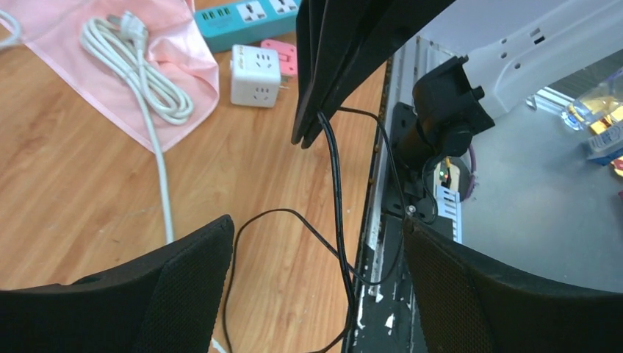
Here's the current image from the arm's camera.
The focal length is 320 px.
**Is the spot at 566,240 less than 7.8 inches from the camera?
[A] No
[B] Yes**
A

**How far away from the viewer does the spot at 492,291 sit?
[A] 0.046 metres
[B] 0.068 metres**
B

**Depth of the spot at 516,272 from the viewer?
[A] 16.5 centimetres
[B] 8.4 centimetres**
B

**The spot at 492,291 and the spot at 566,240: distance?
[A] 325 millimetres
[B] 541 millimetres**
B

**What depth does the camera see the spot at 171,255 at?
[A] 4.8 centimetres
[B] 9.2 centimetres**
B

